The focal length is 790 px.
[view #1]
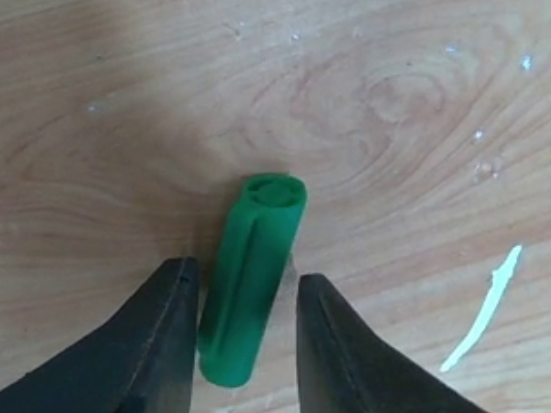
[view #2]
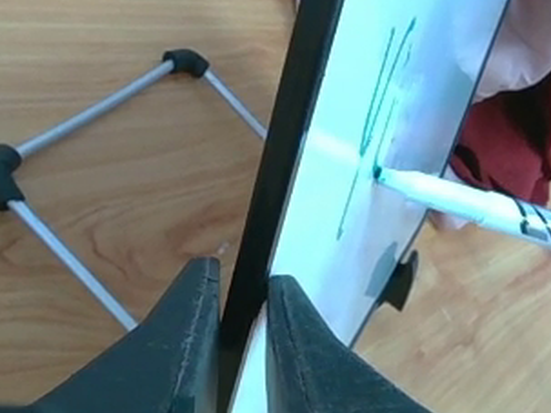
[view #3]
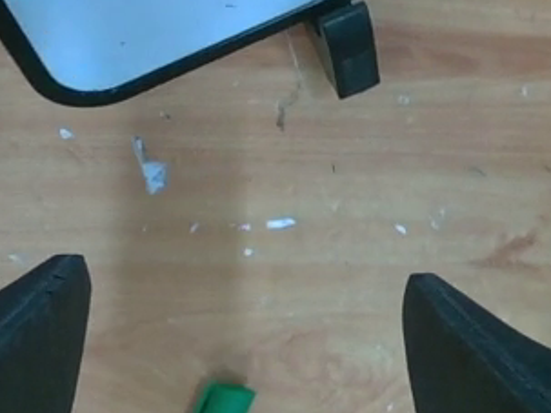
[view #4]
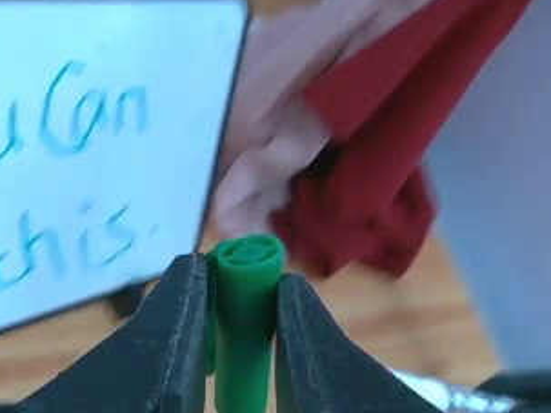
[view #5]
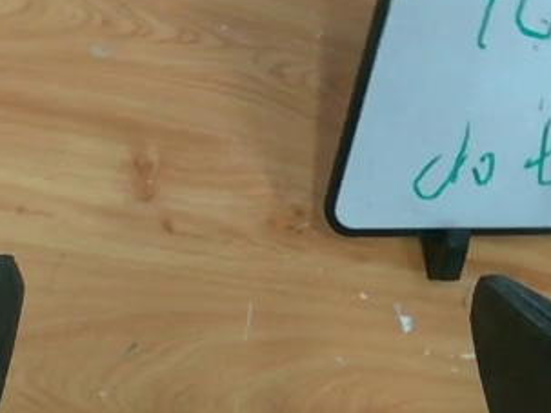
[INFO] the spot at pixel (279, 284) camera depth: 42.8 centimetres
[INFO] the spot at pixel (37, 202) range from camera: 39.7 centimetres
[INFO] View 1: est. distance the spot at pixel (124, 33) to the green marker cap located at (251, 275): 4.9 centimetres
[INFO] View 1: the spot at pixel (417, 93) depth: 14.7 centimetres
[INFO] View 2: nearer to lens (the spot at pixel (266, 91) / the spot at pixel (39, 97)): The spot at pixel (39, 97)
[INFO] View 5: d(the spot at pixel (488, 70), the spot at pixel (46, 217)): 23.5 centimetres
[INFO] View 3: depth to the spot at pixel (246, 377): 24.3 centimetres
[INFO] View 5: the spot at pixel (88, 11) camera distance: 45.2 centimetres
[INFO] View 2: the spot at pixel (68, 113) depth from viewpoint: 31.6 centimetres
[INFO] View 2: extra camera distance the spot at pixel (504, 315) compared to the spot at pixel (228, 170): 15.5 centimetres
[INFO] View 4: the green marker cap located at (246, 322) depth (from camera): 14.3 centimetres
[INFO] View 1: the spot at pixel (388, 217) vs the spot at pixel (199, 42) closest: The spot at pixel (199, 42)
